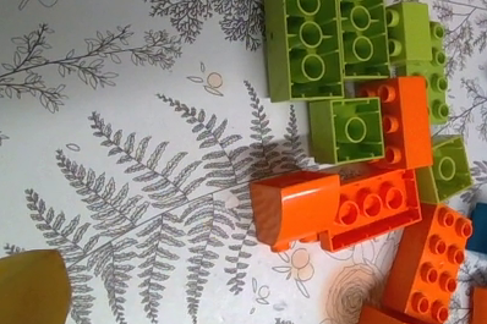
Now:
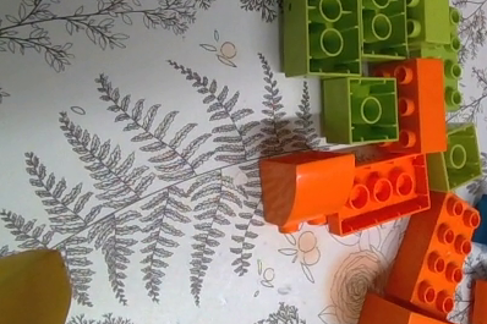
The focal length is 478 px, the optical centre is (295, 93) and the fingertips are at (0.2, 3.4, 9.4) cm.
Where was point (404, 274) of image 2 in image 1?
[398, 286]
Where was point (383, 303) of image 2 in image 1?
[378, 315]
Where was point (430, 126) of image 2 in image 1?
[414, 142]
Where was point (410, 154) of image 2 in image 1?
[397, 169]
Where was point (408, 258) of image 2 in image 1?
[401, 270]
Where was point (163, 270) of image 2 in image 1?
[160, 293]
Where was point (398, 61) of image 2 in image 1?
[381, 80]
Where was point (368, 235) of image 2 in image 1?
[362, 249]
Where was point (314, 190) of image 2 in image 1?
[300, 210]
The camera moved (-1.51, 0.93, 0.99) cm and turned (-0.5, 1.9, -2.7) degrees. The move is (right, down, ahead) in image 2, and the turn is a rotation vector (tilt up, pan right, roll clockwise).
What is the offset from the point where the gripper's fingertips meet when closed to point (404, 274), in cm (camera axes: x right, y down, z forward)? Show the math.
In image 1: (398, 286)
Lens distortion: small
Corrected for the turn = (398, 286) rotated by (0.5, -1.9, 2.7) degrees = (372, 284)
Parallax in x = 372 - 404 = -32 px
Pixels from centre = 372 - 295 = 77 px
Depth = (focal length * move right - pixels from centre * move ahead) / parallax = (478 * (-1.51) - 77 * 0.99) / (-32) = (-721.78 - 76.23) / (-32) = -798.01 / (-32) = 24.9 cm
Right of the camera = (x - centre x) * depth / focal length = (404 - 295) * 24.9 / 478 = 5.7 cm
Down from the camera = (y - centre y) * depth / focal length = (274 - 93) * 24.9 / 478 = 9.4 cm
From the fingertips = (right, down, depth) - fingertips = (5.7, 9.4, 24.9) - (0.2, 3.4, 9.4) = (5.5, 6.0, 15.5) cm
Would closing now pinch that exact spot? no
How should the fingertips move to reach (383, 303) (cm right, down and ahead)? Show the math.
In image 1: (378, 315)
Lens distortion: small
Corrected for the turn = (378, 315) rotated by (0.5, -1.9, 2.7) degrees = (351, 312)
Parallax in x = 351 - 383 = -32 px
Pixels from centre = 351 - 295 = 56 px
Depth = (focal length * move right - pixels from centre * move ahead) / parallax = (478 * (-1.51) - 56 * 0.99) / (-32) = (-721.78 - 55.44) / (-32) = -777.22 / (-32) = 24.3 cm
Right of the camera = (x - centre x) * depth / focal length = (383 - 295) * 24.3 / 478 = 4.5 cm
Down from the camera = (y - centre y) * depth / focal length = (303 - 93) * 24.3 / 478 = 10.7 cm
From the fingertips = (right, down, depth) - fingertips = (4.5, 10.7, 24.3) - (0.2, 3.4, 9.4) = (4.3, 7.3, 14.9) cm
Would closing now pinch that exact spot? no
